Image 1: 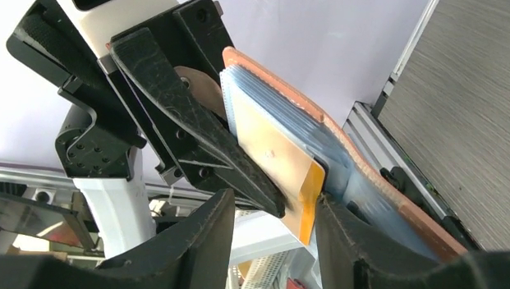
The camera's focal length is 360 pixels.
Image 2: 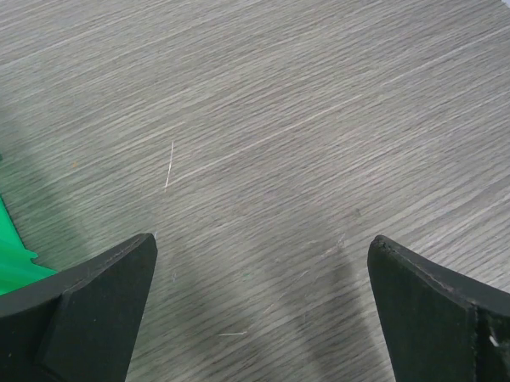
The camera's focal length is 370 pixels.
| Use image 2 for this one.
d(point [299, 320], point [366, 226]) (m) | 0.058 |
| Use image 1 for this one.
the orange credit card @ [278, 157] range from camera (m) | 0.155 |
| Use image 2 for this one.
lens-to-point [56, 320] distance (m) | 0.081 |
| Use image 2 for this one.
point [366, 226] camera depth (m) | 0.185 |
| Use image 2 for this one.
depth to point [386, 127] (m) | 0.206 |
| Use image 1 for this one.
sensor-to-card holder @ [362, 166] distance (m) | 0.123 |
